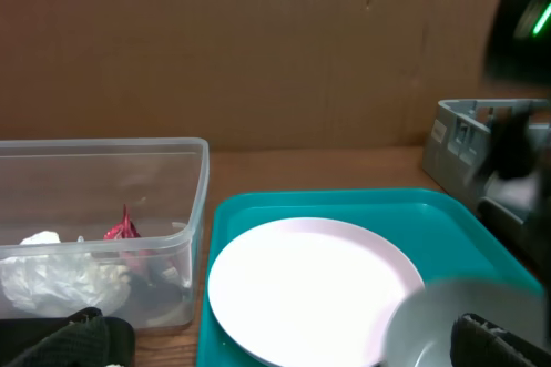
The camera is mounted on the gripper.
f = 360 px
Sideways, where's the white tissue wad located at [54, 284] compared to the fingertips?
Left 15.4cm.
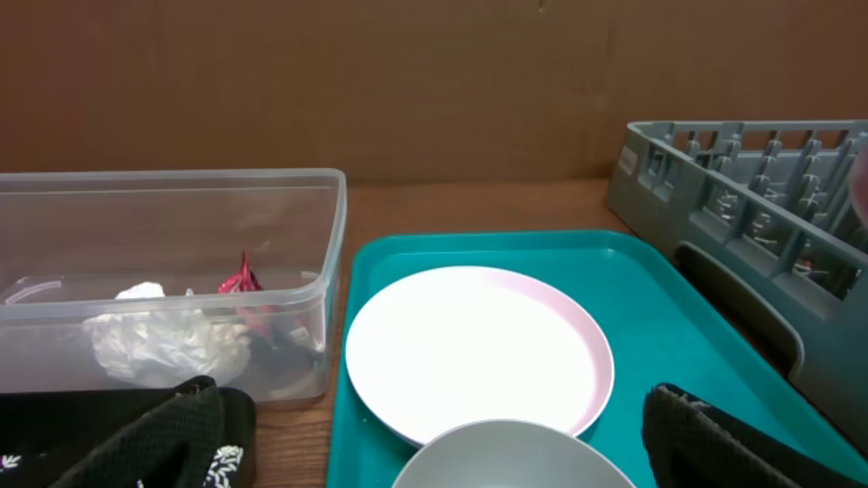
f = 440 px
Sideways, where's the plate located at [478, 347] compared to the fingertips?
Right 3.3cm.
